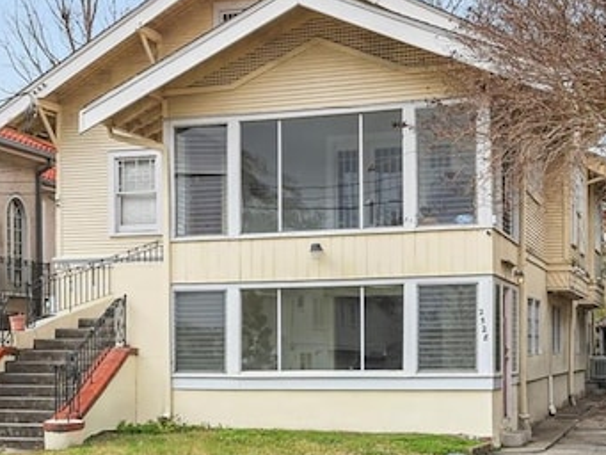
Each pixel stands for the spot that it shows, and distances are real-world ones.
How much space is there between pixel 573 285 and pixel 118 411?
1084 cm

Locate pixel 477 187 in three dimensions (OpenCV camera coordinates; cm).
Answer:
(245, -57, 1544)

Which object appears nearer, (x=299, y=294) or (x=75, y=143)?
(x=299, y=294)

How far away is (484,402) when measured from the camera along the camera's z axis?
15.5 m

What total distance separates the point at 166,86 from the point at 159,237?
312 cm

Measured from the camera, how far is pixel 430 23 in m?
15.3

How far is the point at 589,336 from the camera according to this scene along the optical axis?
111 feet

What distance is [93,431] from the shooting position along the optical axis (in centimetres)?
1570

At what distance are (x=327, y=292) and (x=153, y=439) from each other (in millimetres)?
3364

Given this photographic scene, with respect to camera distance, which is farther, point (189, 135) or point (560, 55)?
point (189, 135)

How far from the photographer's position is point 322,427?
16.2 meters

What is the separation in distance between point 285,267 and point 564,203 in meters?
8.68

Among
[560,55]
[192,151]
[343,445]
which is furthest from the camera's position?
[192,151]

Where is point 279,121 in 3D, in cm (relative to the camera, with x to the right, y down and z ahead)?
(-35, -161, 1655)

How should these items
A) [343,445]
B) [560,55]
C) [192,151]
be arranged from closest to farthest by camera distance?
[560,55] < [343,445] < [192,151]

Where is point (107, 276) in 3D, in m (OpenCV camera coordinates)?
(-3.20, 0.80, 17.84)

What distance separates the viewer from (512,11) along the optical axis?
503 inches

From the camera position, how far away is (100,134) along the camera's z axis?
19.6 m

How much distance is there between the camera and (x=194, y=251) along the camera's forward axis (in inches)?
667

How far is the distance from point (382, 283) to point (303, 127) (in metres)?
2.66

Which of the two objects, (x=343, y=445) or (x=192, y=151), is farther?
(x=192, y=151)

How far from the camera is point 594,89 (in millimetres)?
11325

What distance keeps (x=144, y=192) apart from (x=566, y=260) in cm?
913
